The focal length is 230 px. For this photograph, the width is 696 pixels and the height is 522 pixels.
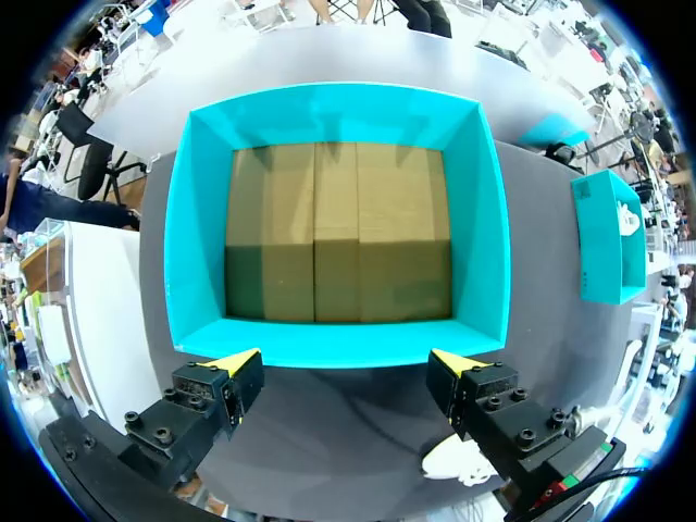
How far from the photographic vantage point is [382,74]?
18.49 inches

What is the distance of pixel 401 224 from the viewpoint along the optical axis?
333 millimetres

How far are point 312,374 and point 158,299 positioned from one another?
329mm

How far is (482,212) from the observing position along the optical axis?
0.786 ft

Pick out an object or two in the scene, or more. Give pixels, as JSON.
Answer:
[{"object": "teal box", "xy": [604, 240]}]

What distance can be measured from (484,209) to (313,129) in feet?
0.850

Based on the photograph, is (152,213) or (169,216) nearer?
(169,216)

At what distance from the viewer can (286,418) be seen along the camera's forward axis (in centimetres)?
33.7

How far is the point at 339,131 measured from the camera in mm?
300

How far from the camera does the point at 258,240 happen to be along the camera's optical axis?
1.085 ft

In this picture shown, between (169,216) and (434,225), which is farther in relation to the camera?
(434,225)

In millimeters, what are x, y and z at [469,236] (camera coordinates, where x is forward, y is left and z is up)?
(277, -166, 40)

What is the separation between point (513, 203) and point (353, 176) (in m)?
0.307

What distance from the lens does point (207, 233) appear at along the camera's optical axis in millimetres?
277

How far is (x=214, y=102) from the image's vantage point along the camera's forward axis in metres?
0.201

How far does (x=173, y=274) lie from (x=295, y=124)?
255 mm

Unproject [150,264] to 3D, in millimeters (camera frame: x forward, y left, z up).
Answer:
(332, 386, 3)

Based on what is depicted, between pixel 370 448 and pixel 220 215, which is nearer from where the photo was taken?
pixel 220 215
